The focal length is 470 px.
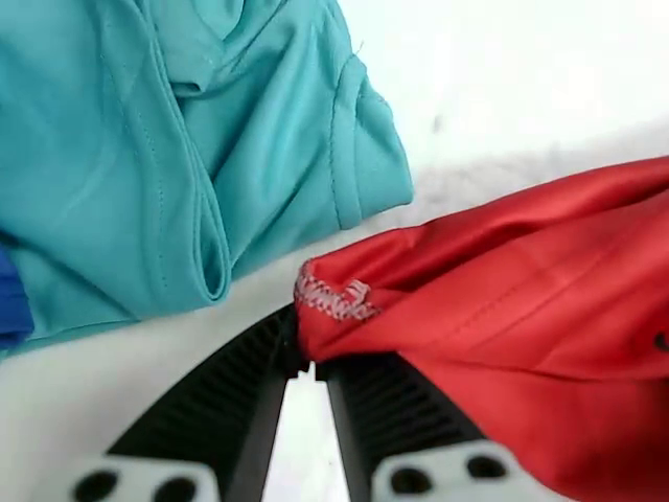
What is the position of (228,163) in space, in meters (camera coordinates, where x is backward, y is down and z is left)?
(-0.152, -0.026, 0.031)

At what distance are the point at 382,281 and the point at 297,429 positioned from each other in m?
0.067

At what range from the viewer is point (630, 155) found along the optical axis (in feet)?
0.541

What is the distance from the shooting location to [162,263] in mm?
137

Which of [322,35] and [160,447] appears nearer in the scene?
[160,447]

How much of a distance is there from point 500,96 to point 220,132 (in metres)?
0.099

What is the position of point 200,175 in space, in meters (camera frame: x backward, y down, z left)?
(-0.147, -0.022, 0.038)

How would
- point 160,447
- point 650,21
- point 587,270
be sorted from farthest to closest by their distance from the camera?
point 650,21 → point 587,270 → point 160,447

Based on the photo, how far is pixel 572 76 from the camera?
6.63 inches

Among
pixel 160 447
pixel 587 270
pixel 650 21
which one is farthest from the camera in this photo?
pixel 650 21

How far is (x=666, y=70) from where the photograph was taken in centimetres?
16.6

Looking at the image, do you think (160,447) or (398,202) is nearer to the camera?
(160,447)

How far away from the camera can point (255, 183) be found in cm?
14.7

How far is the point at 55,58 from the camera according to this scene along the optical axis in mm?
152

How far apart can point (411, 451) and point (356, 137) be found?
0.096 meters

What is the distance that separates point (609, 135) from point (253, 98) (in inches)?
4.86

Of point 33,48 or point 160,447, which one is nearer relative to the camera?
point 160,447

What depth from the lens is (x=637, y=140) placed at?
0.541 ft

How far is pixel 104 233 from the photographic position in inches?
5.67

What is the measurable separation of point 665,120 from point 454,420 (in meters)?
0.143

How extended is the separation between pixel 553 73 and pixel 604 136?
2.8cm

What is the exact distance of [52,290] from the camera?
0.150m

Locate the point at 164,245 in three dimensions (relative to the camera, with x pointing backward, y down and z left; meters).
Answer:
(-0.138, 0.000, 0.046)
